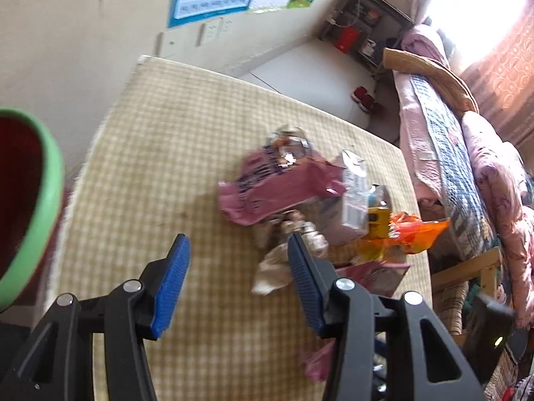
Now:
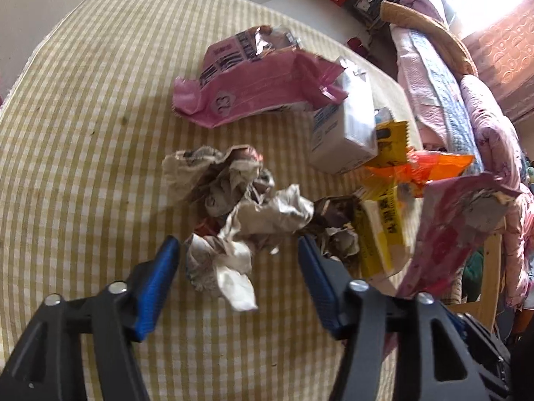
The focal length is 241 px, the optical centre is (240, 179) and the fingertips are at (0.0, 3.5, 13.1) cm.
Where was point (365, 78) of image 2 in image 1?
[363, 166]
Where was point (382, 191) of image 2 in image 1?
[374, 256]
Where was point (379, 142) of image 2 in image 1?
[370, 223]
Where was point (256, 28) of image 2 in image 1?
[278, 139]
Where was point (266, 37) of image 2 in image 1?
[287, 147]
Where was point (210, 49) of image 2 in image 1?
[244, 159]
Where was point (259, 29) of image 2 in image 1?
[281, 142]
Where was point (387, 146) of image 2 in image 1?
[375, 227]
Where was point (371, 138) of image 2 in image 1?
[363, 221]
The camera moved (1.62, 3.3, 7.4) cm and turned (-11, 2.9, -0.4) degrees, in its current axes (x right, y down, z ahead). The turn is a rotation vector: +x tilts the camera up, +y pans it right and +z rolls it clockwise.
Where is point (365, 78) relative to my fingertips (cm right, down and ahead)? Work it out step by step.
Match in image 1: (363, 166)
Lens distortion: too large to triangulate
Estimated depth: about 20.6 cm
Right of the camera: about 12.8 cm
Down from the camera: about -10.2 cm
Offset = (right, down, depth) - fingertips = (12.8, -10.2, 20.6) - (0.0, 3.5, 13.1) = (12.8, -13.7, 7.5) cm
Would closing now pinch that exact spot? no
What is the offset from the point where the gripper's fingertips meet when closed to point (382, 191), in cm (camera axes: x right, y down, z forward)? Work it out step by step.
Match in image 1: (374, 256)
Lens distortion: too large to triangulate
Estimated depth: about 16.7 cm
Right of the camera: about 11.3 cm
Down from the camera: about 1.0 cm
Offset = (right, down, depth) - fingertips = (11.3, 1.0, 16.7) - (0.0, 3.5, 13.1) = (11.3, -2.5, 3.6) cm
Would closing now pinch that exact spot? no
